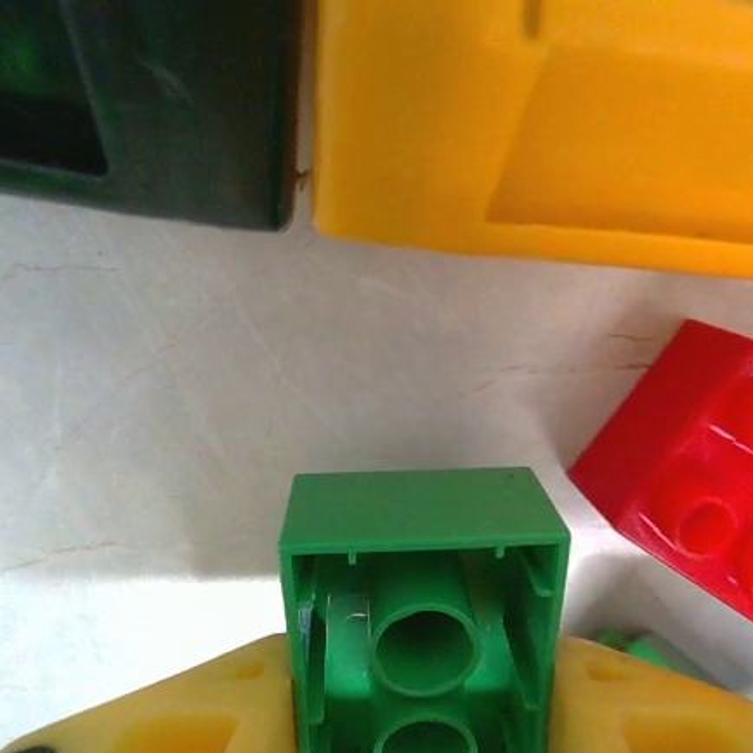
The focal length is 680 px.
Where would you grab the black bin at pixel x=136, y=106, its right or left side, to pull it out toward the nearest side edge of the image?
left
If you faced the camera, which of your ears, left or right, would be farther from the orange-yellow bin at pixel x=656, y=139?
right
